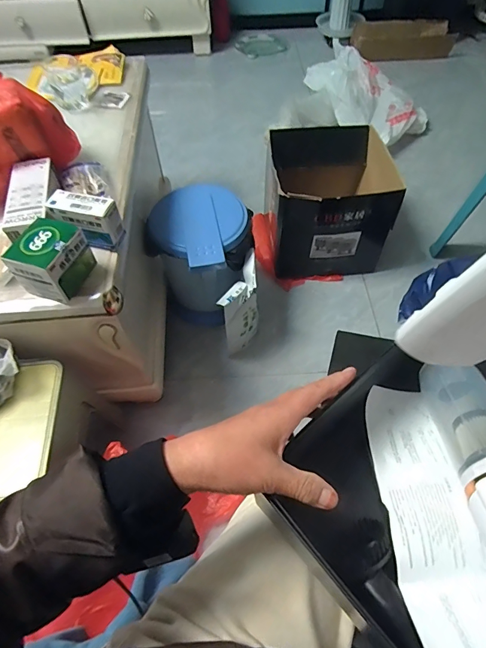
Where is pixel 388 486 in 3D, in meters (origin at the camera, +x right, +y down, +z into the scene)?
(0.142, 0.159, 0.390)

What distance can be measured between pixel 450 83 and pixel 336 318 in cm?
169.2

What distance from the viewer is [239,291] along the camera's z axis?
898 mm

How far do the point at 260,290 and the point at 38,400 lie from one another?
695 millimetres

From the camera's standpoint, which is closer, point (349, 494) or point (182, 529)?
point (182, 529)

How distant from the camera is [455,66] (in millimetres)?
1990

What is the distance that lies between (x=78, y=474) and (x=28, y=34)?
7.576ft

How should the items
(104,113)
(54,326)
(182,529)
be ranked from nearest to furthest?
(182,529) < (54,326) < (104,113)

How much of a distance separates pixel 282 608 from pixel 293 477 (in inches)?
6.73

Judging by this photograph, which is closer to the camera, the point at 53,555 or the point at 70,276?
the point at 53,555

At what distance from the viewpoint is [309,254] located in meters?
1.117

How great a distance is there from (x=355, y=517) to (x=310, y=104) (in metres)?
1.597

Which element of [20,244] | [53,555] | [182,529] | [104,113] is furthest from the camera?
[104,113]

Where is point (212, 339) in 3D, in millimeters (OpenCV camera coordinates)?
(-83, 43, 1077)

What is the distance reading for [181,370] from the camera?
1032mm

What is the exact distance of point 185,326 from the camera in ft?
3.568

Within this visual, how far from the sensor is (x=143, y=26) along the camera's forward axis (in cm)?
199.9

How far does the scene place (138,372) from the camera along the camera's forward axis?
2.811ft

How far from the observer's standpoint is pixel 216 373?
1.040 m

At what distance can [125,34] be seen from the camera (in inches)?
78.84

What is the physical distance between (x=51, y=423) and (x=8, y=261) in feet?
0.884

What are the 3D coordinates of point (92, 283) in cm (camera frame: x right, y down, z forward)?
(-23.1, -6.2, 61.2)

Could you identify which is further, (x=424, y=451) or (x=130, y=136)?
(x=130, y=136)
